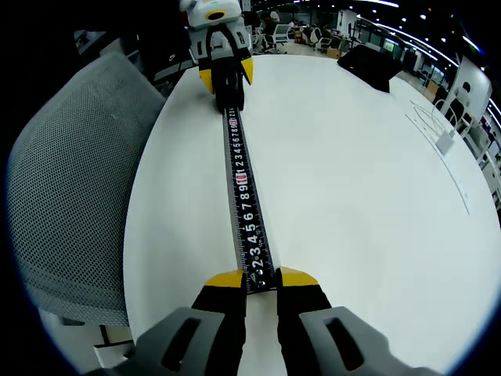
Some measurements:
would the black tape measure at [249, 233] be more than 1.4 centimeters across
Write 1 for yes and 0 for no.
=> 1
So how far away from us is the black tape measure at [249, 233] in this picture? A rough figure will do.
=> About 13 centimeters from the camera.
